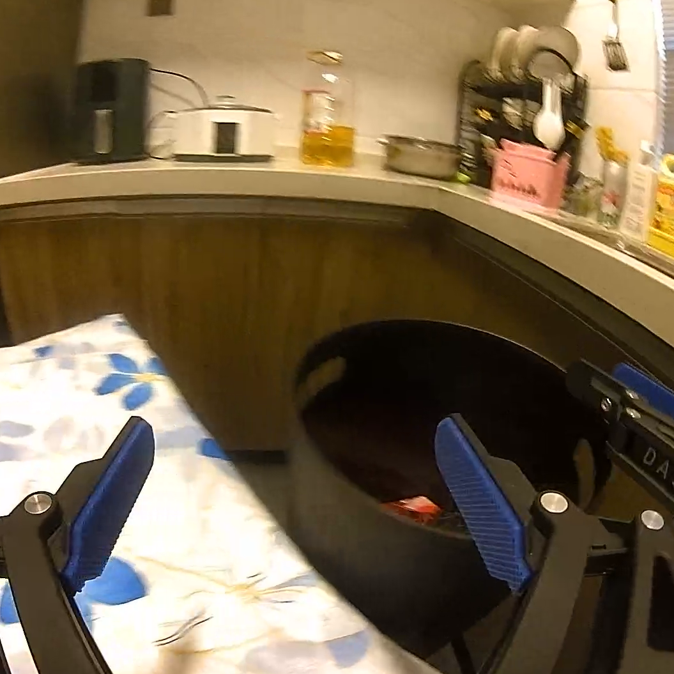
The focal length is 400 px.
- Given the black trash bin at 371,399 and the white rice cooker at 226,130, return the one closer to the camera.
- the black trash bin
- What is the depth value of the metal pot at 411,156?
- 103.3 centimeters
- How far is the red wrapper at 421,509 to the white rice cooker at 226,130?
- 87.4 centimeters
